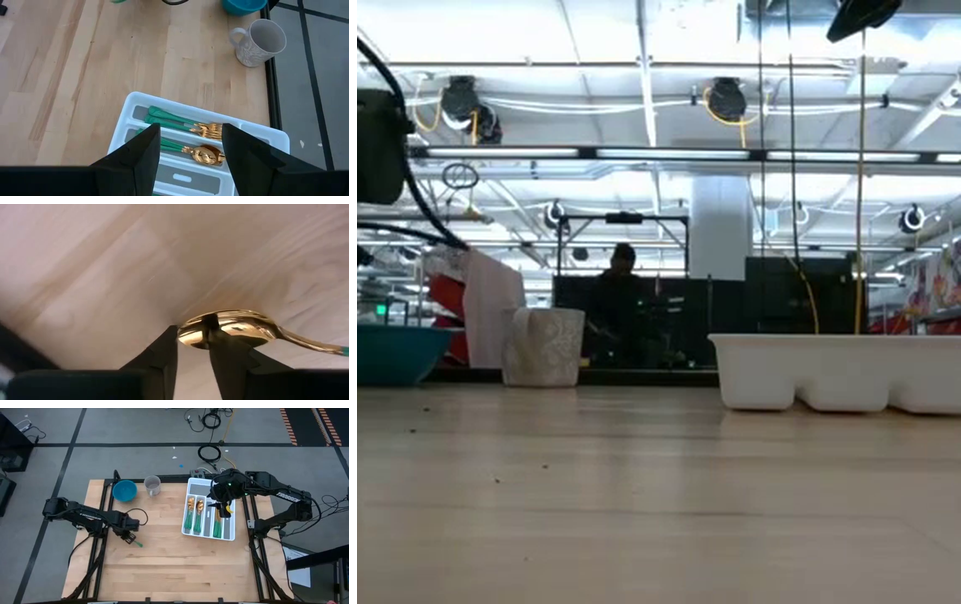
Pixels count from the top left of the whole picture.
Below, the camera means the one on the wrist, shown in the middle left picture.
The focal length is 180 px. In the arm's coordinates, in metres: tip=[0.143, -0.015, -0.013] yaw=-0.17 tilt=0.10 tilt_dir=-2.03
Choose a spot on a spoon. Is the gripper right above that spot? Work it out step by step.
Spoon: at (240, 327)
Spot straight below the gripper: (192, 334)
Gap right in the image ≈ 0.027 m
Gap up in the image ≈ 0.011 m
Image right, in the arm's axes = (cos(yaw), sin(yaw)) = (cos(-0.17), sin(-0.17)) = (0.986, -0.169)
Image up, in the arm's axes = (-sin(yaw), cos(yaw)) = (0.169, 0.986)
Move = gap right × image right + gap up × image up = 0.027 × (0.986, -0.169) + 0.011 × (0.169, 0.986) = (0.028, 0.006) m
Target = tip + move = (0.143, -0.015) + (0.028, 0.006) = (0.171, -0.009) m
Length of the move = √(0.028² + 0.006²) = 0.029 m
Lined up (within 0.02 m)? 0.029 ≥ 0.02, so no
